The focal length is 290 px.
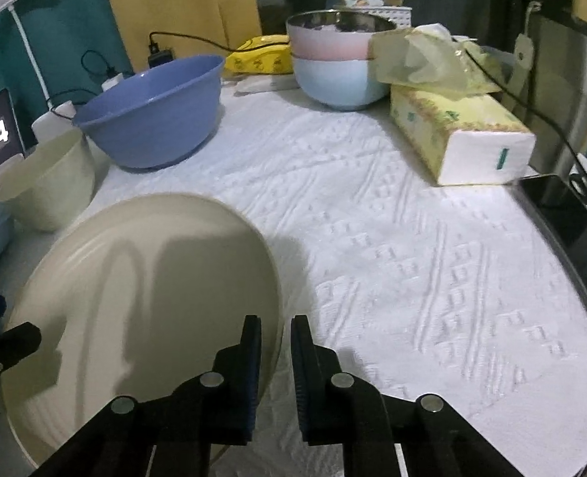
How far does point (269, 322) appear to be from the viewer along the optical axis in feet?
0.430

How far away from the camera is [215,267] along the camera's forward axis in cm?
16.4

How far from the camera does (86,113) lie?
0.763 ft

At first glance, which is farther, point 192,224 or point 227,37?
point 227,37

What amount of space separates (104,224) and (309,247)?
15.5cm

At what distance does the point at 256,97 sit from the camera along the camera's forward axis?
364 mm

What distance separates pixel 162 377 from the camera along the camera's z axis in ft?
0.408

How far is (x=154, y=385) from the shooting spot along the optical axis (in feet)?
0.398

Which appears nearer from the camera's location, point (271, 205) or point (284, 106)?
point (271, 205)

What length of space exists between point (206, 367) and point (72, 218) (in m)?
0.220

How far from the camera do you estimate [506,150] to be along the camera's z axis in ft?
0.560

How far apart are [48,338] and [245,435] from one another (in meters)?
0.174

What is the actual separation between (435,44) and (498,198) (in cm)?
13.0

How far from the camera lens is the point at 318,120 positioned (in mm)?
293

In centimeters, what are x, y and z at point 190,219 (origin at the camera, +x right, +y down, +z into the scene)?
(-6.9, -1.3, 19.0)

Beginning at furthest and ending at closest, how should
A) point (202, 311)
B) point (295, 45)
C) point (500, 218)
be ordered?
1. point (295, 45)
2. point (500, 218)
3. point (202, 311)

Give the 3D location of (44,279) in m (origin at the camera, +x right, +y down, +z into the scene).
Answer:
(-0.184, 0.030, 0.157)

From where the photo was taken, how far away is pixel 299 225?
19.2cm

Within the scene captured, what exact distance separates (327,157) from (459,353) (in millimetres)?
183

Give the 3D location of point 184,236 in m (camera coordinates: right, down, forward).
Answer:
(-0.072, -0.001, 0.183)

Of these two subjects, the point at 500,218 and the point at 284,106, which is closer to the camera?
the point at 500,218

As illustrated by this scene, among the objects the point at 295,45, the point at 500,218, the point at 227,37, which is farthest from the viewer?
the point at 227,37

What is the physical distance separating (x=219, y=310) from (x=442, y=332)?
0.117 meters
